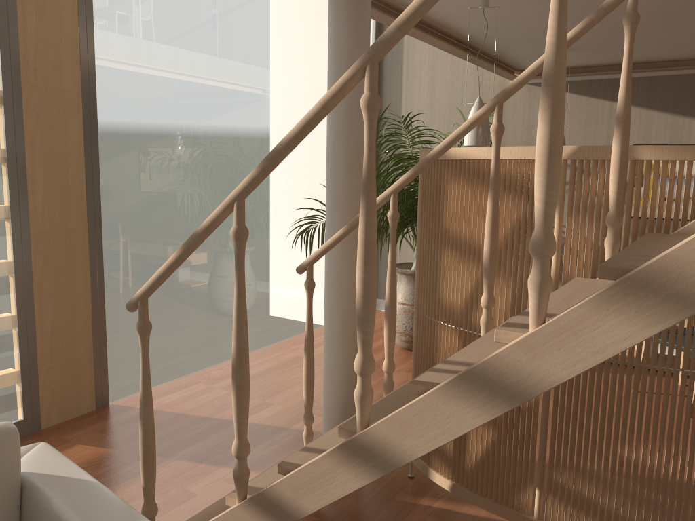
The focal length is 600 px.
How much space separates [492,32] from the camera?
406 centimetres

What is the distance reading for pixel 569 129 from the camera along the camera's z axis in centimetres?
546

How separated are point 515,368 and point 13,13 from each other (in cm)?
322

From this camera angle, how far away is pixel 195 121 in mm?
4320

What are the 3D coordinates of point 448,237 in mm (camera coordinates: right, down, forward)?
(444, -103, 2649)

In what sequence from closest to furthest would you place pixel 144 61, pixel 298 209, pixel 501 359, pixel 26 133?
1. pixel 501 359
2. pixel 26 133
3. pixel 144 61
4. pixel 298 209

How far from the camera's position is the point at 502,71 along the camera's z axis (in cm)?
516

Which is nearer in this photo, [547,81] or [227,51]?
[547,81]

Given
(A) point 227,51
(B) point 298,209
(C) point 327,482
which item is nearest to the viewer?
(C) point 327,482

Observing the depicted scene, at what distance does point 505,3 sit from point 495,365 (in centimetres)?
272

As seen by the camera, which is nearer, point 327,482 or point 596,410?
point 327,482

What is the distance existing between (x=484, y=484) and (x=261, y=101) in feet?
11.4

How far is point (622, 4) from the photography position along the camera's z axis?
132 inches

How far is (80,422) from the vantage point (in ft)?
11.9

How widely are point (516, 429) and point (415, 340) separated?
2.17ft

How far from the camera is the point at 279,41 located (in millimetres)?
5016

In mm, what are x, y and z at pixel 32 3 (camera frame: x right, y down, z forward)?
(-1694, -1387, 3242)

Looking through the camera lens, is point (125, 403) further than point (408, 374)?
No

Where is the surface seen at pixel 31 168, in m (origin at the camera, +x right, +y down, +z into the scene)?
(-1.74, -0.51, 3.32)

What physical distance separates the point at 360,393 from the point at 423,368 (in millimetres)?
1414

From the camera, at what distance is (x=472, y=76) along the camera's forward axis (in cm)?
588

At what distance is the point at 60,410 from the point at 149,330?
2.08 m

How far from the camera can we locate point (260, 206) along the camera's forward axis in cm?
501
